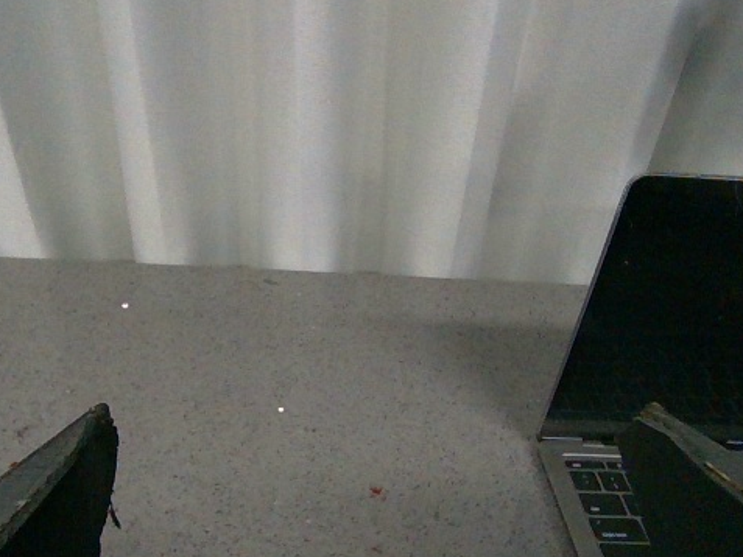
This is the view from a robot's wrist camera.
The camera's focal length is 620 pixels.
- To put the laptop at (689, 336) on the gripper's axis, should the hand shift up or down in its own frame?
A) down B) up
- A
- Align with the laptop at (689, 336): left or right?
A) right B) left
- A
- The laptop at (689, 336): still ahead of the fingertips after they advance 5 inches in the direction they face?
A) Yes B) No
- A
